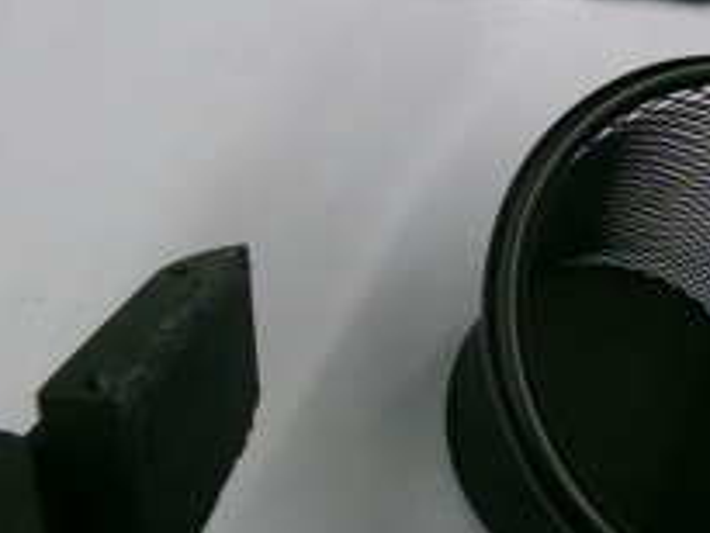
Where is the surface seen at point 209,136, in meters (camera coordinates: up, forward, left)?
(0.038, 0.225, 0.042)

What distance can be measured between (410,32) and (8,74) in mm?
120

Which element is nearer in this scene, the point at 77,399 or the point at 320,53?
the point at 77,399

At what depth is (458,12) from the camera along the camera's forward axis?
0.24 m

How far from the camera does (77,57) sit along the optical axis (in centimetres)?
23.5

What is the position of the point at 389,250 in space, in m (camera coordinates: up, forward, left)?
(0.005, 0.212, -0.010)

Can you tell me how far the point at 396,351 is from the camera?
0.20 m

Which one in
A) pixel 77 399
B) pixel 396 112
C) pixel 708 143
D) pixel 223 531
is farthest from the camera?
pixel 396 112

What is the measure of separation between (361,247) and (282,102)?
0.172ft

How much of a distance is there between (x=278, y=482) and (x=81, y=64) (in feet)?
0.45

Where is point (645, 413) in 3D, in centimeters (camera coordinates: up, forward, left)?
(-3.8, 18.8, -7.5)

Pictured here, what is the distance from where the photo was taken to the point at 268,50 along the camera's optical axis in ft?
0.77

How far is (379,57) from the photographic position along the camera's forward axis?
233mm

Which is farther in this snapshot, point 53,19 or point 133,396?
point 53,19

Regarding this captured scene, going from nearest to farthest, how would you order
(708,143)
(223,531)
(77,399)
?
1. (77,399)
2. (708,143)
3. (223,531)

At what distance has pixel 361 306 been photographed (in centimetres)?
20.7

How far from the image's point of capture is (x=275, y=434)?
0.644ft

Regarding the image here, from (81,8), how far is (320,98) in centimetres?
8.0

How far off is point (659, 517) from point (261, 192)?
13.7cm

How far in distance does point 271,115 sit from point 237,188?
2.5 centimetres

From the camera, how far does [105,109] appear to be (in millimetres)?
229

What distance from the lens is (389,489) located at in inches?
7.51

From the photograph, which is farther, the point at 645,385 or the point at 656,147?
the point at 645,385
